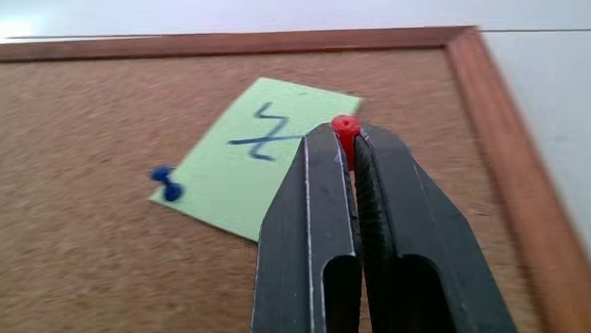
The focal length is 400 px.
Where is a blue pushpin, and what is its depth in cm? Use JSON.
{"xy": [166, 182], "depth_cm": 13.8}
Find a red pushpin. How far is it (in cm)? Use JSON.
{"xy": [345, 126], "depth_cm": 9.4}
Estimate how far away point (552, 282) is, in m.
0.106
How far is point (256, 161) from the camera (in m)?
0.151
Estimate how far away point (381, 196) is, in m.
0.069
